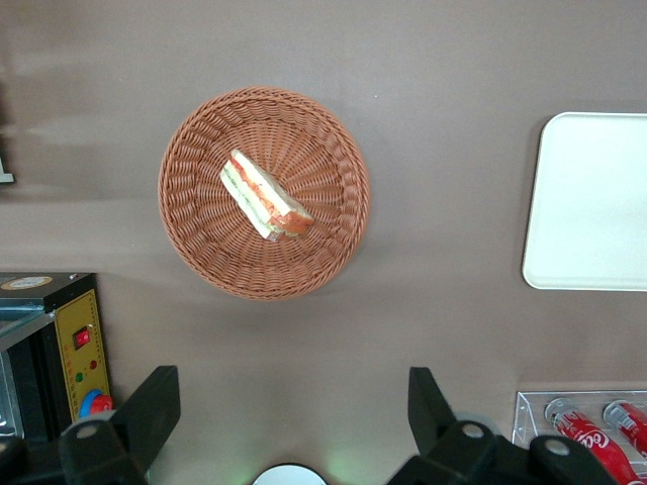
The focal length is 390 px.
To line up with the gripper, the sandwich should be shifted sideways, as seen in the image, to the right.
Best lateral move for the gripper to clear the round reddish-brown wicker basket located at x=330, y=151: left.
